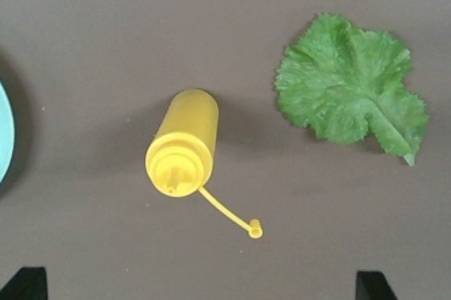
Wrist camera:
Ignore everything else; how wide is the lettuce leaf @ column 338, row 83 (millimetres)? Something like 145 millimetres.
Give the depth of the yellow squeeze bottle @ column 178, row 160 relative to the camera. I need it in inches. About 14.0 inches from the camera.
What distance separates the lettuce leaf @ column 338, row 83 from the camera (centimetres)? Roughly 49.0 centimetres from the viewpoint.
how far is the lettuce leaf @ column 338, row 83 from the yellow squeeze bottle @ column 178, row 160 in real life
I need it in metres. Around 0.197 metres, point to point.
